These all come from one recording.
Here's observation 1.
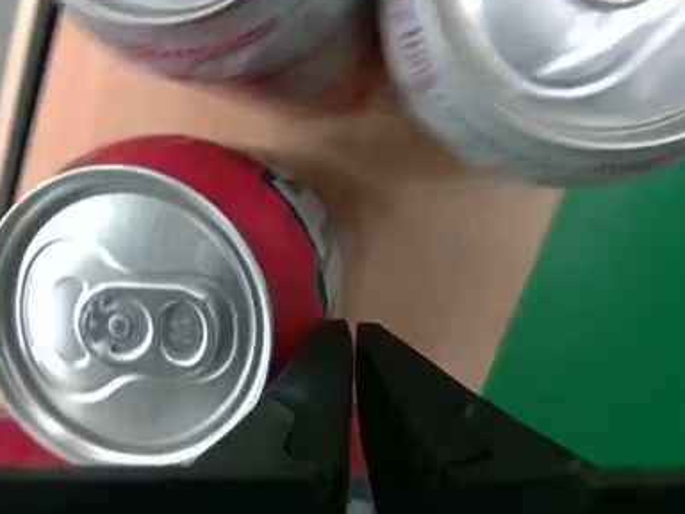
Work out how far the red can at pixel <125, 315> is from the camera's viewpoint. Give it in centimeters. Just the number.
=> 10.9
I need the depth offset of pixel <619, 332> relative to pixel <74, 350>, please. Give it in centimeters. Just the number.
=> 13.5
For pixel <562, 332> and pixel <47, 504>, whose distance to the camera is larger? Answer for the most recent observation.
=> pixel <562, 332>
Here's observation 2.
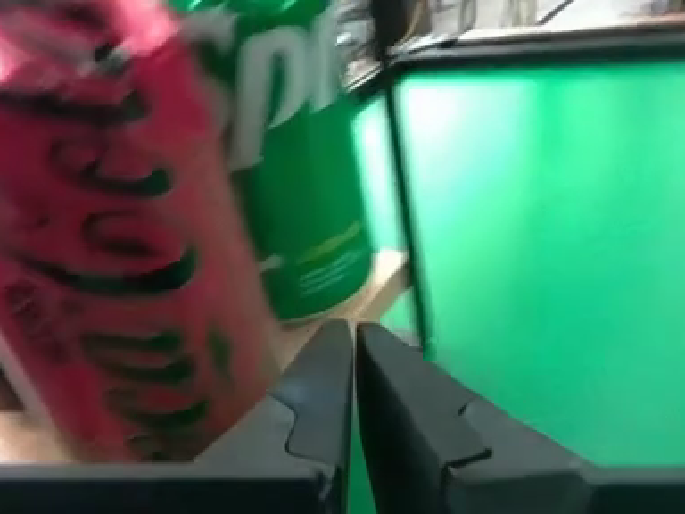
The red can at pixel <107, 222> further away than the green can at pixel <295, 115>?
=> No.
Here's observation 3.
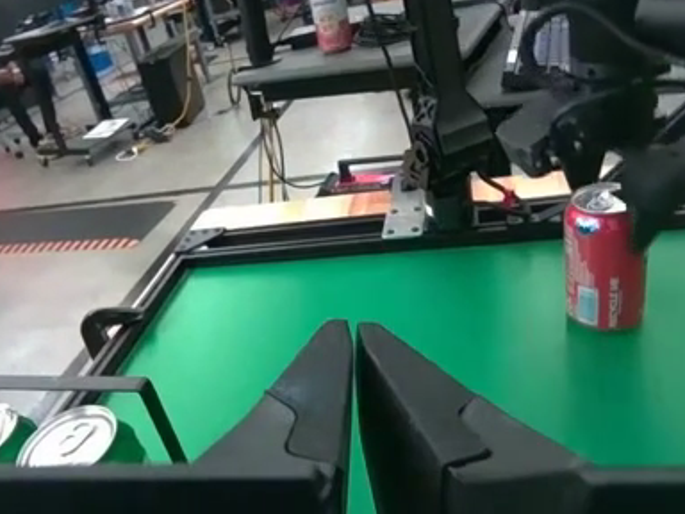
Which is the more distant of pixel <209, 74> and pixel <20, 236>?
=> pixel <209, 74>
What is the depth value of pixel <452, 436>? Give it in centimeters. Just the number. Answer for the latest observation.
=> 6.5
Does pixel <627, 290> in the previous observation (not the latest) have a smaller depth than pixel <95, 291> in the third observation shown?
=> Yes.
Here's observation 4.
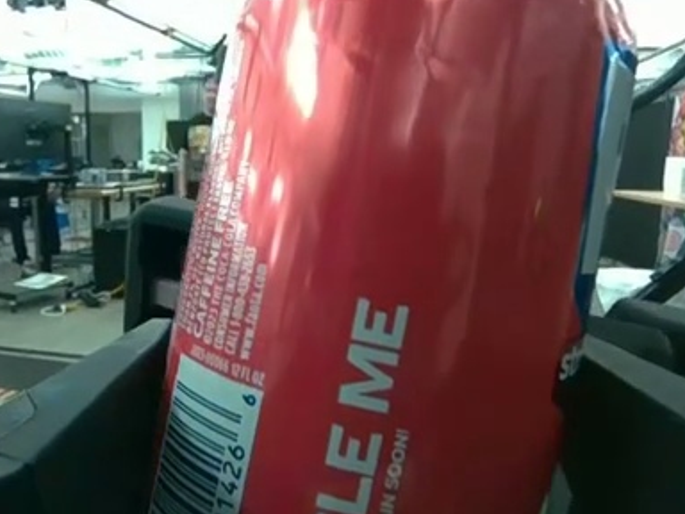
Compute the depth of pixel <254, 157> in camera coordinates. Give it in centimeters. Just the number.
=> 7.5
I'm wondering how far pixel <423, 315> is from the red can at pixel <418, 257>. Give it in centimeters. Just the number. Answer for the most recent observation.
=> 0.7
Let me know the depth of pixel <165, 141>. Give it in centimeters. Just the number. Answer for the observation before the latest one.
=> 408.8
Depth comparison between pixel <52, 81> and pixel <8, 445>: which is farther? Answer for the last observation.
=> pixel <52, 81>
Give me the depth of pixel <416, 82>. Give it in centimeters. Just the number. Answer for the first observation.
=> 9.2
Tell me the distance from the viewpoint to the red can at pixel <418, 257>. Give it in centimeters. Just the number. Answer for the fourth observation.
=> 6.9
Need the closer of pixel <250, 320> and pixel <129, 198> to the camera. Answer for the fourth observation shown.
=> pixel <250, 320>
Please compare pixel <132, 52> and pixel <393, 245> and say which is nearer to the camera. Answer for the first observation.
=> pixel <132, 52>
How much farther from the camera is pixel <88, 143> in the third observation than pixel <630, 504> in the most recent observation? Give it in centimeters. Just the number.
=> 392.6
